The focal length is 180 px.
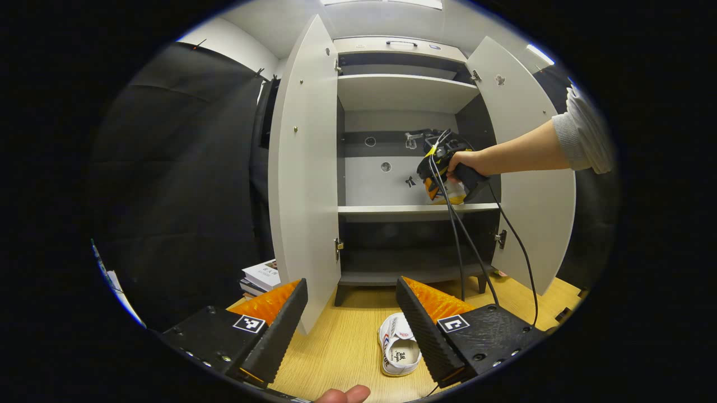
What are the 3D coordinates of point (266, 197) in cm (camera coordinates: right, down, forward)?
(-44.2, -3.9, 79.9)

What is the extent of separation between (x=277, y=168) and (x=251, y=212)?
77.8 centimetres

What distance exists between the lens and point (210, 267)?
541mm

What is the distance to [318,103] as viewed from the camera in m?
0.28

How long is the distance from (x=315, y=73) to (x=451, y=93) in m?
0.47

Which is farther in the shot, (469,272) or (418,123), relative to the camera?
(418,123)

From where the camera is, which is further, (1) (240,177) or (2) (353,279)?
(1) (240,177)

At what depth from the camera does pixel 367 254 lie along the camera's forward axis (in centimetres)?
58.2

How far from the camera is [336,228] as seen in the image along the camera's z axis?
41.3 centimetres

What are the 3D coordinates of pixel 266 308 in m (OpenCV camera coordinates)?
(-0.058, 0.077, 0.086)

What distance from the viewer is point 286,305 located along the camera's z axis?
0.309ft

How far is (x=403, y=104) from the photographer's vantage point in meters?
0.57

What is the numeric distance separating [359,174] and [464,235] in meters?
0.49

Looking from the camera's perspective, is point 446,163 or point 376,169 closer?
point 446,163

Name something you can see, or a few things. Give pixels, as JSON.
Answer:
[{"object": "wooden floor", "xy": [336, 358]}]

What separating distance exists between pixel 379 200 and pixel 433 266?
33.5cm

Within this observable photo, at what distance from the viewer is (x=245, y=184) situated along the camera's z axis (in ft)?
2.50

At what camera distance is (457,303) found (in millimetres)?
85
